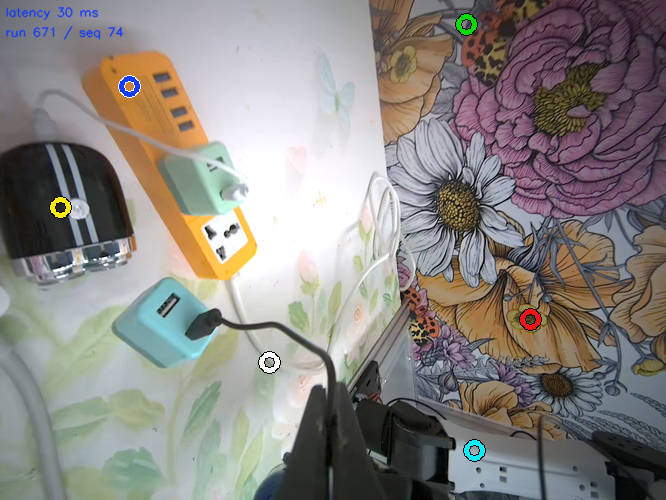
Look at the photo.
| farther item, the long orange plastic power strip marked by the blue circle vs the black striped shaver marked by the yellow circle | the long orange plastic power strip |
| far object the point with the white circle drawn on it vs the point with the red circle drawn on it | the point with the red circle drawn on it |
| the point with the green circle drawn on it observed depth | 49.0 centimetres |
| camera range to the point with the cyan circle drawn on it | 36.4 centimetres |
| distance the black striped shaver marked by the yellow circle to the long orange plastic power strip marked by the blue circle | 8.3 centimetres |
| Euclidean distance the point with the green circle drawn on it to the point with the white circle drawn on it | 60.5 centimetres |
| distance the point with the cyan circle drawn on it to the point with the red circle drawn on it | 33.3 centimetres |
